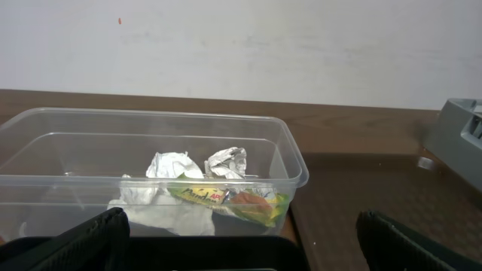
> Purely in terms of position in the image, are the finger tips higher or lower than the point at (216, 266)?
In the image, the finger tips appear higher than the point at (216, 266).
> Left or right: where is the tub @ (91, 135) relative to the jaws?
I'd say left.
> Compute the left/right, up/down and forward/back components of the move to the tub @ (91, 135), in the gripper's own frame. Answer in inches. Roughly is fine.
Shift 8 inches left, 3 inches down and 8 inches forward.
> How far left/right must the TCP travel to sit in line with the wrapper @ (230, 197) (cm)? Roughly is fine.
Something like 1 centimetre left.
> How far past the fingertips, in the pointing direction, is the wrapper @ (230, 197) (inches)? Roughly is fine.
5 inches more.
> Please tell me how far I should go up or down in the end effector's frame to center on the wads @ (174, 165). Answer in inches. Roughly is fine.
Shift 4 inches down.
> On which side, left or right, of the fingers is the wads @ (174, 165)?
The wads @ (174, 165)? left.
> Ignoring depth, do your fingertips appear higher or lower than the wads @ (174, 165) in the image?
The fingertips are lower in the image.
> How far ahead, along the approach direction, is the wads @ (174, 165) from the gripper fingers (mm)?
Around 193 millimetres forward.
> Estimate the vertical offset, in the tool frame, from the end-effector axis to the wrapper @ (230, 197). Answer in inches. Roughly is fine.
Move the gripper 3 inches down.
